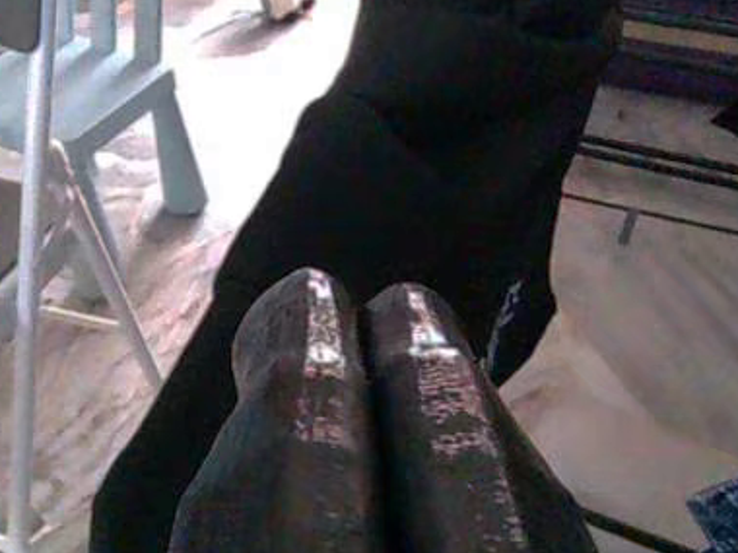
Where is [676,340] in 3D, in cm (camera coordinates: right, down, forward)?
(43.8, 9.3, 118.9)

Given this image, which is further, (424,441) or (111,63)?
(111,63)

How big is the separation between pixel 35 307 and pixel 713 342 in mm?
941

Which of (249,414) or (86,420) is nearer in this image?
(249,414)

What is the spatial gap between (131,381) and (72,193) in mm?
437

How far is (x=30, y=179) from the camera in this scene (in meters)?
0.643

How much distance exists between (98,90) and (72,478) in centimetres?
56.1

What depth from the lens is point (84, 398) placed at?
104.6 centimetres

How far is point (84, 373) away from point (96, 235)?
381 millimetres

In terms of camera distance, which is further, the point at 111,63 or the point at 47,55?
the point at 111,63

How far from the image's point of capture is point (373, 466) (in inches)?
2.52

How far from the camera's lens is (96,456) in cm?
98.0

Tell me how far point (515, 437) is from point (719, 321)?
1259 mm

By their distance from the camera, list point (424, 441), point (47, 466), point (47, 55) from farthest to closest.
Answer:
point (47, 466) → point (47, 55) → point (424, 441)

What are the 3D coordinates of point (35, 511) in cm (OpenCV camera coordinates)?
(-40.4, 28.6, 92.0)

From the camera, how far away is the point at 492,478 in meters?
0.062

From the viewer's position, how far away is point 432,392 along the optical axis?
0.070m

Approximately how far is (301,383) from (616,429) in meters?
1.062

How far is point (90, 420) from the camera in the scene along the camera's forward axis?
1.019 meters

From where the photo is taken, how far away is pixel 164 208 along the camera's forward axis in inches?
54.52

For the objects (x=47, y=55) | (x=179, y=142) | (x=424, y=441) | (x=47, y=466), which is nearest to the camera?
(x=424, y=441)

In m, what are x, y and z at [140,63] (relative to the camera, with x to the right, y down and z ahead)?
(-0.355, -0.332, 1.203)

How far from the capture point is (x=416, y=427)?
66mm
